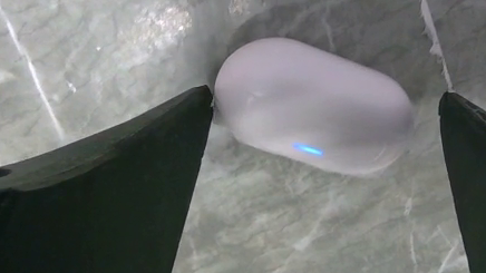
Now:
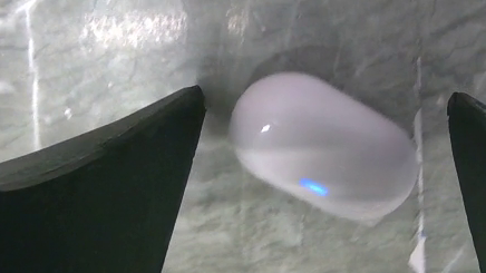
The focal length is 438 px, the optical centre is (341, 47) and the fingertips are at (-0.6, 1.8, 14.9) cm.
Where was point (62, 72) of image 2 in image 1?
[50, 48]
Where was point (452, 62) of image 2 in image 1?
out of view
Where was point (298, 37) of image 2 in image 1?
out of view
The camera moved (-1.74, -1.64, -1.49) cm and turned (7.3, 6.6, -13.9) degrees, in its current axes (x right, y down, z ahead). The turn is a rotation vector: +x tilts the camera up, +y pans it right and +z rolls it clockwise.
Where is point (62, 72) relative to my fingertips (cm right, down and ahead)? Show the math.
Match in image 1: (50, 48)
Lens distortion: small
With the camera's turn undone = (50, 48) rotated by (-7.3, -6.6, 13.9) degrees = (-26, 23)
Disparity in x = -26 − 62 = -88 px
Pixels from centre = -26 − 341 = -367 px
Depth = (focal length × move right − pixels from centre × move ahead) / disparity = (438 × (-1.74) − (-367) × (-1.49)) / (-88) = (-762.12 − 546.83) / (-88) = -1308.95 / (-88) = 14.9 cm
Right of the camera = (x − centre x) × depth / focal length = (62 − 341) × 14.9 / 438 = -9.5 cm
Down from the camera = (y − centre y) × depth / focal length = (72 − 47) × 14.9 / 438 = 0.9 cm
Offset = (right, down, depth) − fingertips = (-9.5, 0.9, 14.9) − (-0.6, 1.8, 14.9) = (-8.9, -0.9, 0.0) cm
Between the fingers? no
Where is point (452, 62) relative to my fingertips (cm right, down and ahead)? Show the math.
Match in image 1: out of view, so can't triangulate
Depth by eye ≈ 15.4 cm
Right of the camera = (x − centre x) × depth / focal length = (452 − 341) × 15.4 / 438 = 3.9 cm
Down from the camera = (y − centre y) × depth / focal length = (62 − 47) × 15.4 / 438 = 0.5 cm
Offset = (right, down, depth) − fingertips = (3.9, 0.5, 15.4) − (-0.6, 1.8, 14.9) = (4.5, -1.3, 0.5) cm
Between the fingers? maybe
